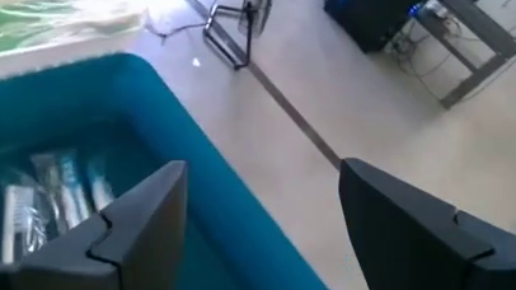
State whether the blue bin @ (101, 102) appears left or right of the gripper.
left
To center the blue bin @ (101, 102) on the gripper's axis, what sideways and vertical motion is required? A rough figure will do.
left 11 centimeters, down 5 centimeters
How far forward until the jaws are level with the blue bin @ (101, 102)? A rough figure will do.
about 20 centimeters
